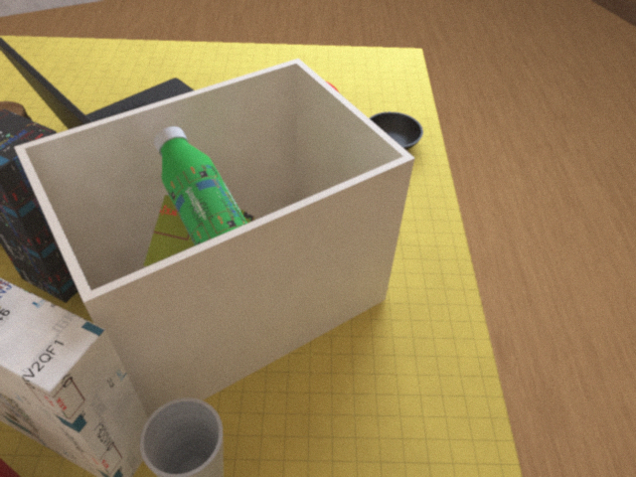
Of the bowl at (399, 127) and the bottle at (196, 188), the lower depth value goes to the bottle.
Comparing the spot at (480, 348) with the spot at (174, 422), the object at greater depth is the spot at (480, 348).
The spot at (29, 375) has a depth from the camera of thirty-six centimetres.
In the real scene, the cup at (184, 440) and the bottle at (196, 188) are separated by twenty-three centimetres, point to point.
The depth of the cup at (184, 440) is forty-nine centimetres.
